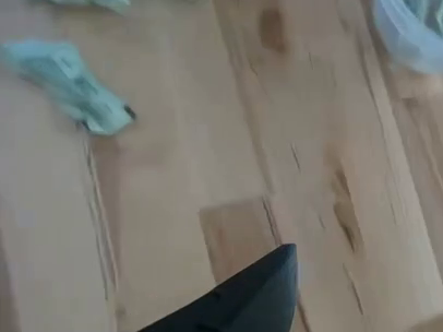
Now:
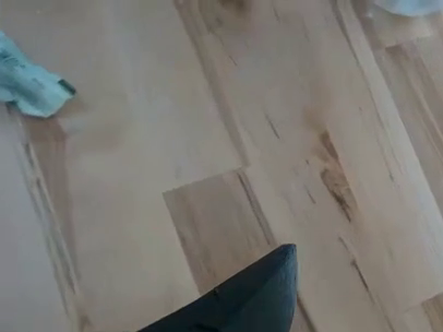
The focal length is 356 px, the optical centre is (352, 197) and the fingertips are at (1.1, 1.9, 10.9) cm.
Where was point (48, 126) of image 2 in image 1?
[108, 142]
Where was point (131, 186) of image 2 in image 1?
[171, 202]
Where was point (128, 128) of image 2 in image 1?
[174, 150]
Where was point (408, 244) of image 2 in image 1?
[401, 275]
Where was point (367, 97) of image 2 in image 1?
[380, 142]
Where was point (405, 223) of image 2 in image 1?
[400, 256]
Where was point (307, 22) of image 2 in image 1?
[336, 68]
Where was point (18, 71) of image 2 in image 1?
[91, 95]
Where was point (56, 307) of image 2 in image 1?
[99, 302]
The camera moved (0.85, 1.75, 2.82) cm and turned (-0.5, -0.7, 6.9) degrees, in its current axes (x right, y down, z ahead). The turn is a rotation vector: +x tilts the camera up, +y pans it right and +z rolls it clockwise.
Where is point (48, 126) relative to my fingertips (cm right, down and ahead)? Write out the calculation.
In image 1: (108, 142)
Lens distortion: small
With the camera's turn undone = (108, 142) rotated by (0.5, 0.7, -6.9) degrees = (109, 169)
Shift in x = 109 - 48 = 61 px
Pixels from centre = 109 - 352 = -243 px
Depth = (focal length · move right - pixels from centre · move ahead) / shift = (356 · 0.85 - (-243) · 2.82) / 61 = (302.6 - (-685.26)) / 61 = 987.86 / 61 = 16.2 cm
Right of the camera ≈ -14.1 cm
Down from the camera ≈ -3.3 cm
From the fingertips = (right, down, depth) - fingertips = (-14.1, -3.3, 16.2) - (1.1, 1.9, 10.9) = (-15.2, -5.2, 5.3) cm
Would closing now pinch that exact spot? no
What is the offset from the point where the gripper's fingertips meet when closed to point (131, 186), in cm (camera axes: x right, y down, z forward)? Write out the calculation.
In image 1: (171, 202)
Lens distortion: small
With the camera's turn undone = (171, 202) rotated by (0.5, 0.7, -6.9) degrees = (178, 220)
Shift in x = 178 - 131 = 47 px
Pixels from centre = 178 - 352 = -174 px
Depth = (focal length · move right - pixels from centre · move ahead) / shift = (356 · 0.85 - (-174) · 2.82) / 47 = (302.6 - (-490.68)) / 47 = 793.28 / 47 = 16.9 cm
Right of the camera = (x - centre x) · depth / focal length = (131 - 352) · 16.9 / 356 = -10.5 cm
Down from the camera = (y - centre y) · depth / focal length = (186 - 197) · 16.9 / 356 = -0.5 cm
From the fingertips = (right, down, depth) - fingertips = (-10.5, -0.5, 16.9) - (1.1, 1.9, 10.9) = (-11.6, -2.4, 6.0) cm
Would closing now pinch that exact spot? no
